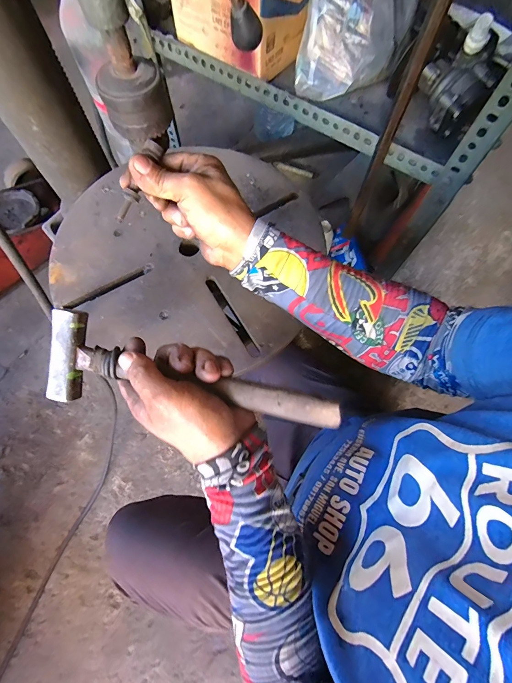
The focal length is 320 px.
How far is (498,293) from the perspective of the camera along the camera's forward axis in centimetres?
101.9

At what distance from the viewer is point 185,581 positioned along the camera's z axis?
1.472 ft

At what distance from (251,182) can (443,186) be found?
293mm

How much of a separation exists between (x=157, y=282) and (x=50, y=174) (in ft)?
0.811

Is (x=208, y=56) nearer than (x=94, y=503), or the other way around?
(x=208, y=56)

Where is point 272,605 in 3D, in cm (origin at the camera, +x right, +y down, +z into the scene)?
(1.2, 19.6, 24.1)

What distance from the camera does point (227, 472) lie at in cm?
23.9

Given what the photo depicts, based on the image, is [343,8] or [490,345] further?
[343,8]

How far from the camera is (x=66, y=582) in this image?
73.5cm

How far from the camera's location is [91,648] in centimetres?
69.8

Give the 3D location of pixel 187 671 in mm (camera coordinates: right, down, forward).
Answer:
(-144, 691, 680)

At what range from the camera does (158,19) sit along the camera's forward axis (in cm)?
61.9

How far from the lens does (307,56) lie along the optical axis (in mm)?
533

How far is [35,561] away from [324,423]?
2.890ft

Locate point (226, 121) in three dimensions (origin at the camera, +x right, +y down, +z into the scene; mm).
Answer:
(-113, -851, 1257)

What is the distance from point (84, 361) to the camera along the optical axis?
11.29 inches

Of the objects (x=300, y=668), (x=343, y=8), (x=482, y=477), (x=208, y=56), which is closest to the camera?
(x=482, y=477)

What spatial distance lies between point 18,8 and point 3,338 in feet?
2.708

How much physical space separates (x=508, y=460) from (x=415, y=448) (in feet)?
0.264

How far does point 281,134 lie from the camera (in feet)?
3.673

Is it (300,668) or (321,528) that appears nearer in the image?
(300,668)

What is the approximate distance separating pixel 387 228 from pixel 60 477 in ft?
4.062

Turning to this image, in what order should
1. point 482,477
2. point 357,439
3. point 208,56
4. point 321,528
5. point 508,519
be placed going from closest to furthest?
point 508,519, point 482,477, point 321,528, point 357,439, point 208,56
